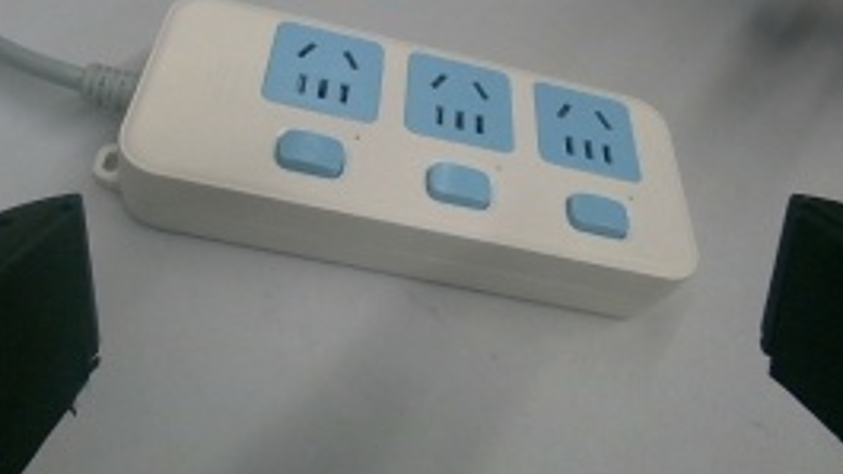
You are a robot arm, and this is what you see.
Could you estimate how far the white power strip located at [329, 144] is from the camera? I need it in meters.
0.189
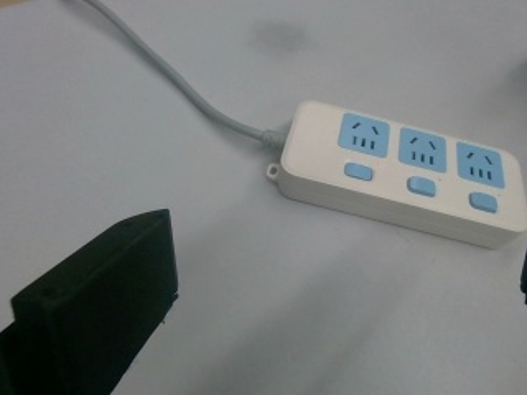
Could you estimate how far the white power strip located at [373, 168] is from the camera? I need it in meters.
0.234
